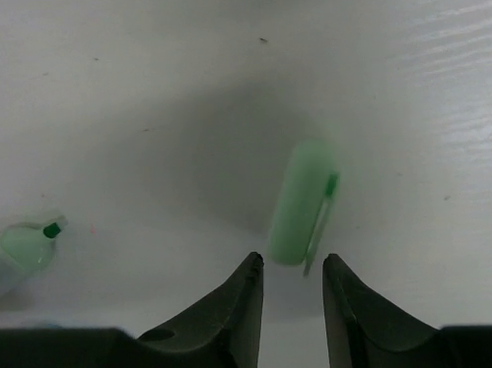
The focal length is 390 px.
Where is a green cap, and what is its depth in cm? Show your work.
Location: (301, 214)
Opposite edges: (279, 197), (329, 212)
Size in the image = √((329 − 279)² + (212 − 197)²) = 52 px
Physical size ≈ 2.0 cm
Distance = focal length × physical size ÷ size in the image = 390 × 2.0 ÷ 52 = 15.0 cm
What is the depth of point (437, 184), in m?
0.140
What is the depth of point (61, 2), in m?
0.121
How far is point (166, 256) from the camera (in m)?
0.174
